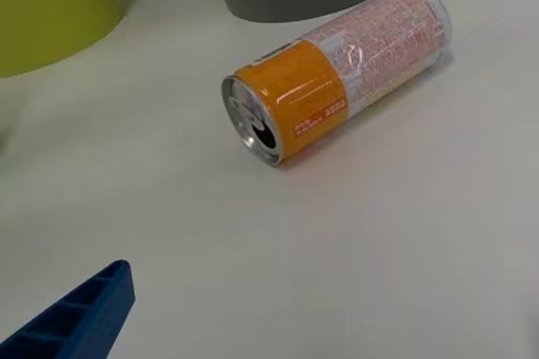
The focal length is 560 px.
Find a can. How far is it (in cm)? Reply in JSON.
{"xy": [340, 67], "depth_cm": 28.9}
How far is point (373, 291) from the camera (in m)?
0.219
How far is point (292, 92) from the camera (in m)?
0.275
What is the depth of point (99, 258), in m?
0.263
